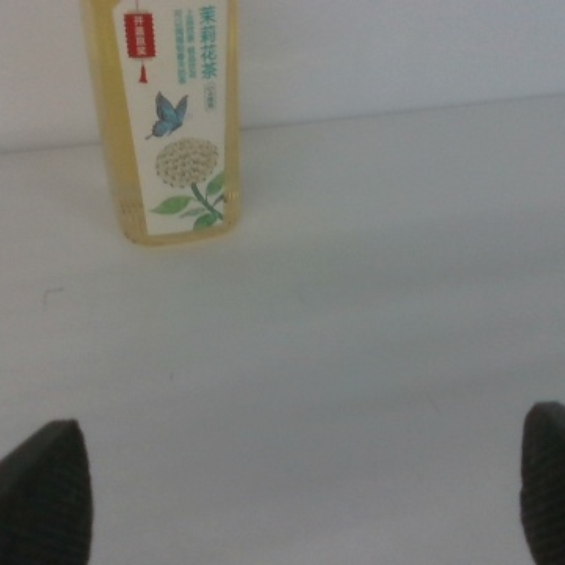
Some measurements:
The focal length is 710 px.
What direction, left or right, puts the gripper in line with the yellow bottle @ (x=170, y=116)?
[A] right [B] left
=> [B] left
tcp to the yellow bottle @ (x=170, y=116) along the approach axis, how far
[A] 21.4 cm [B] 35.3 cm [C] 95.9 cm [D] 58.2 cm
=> [A] 21.4 cm
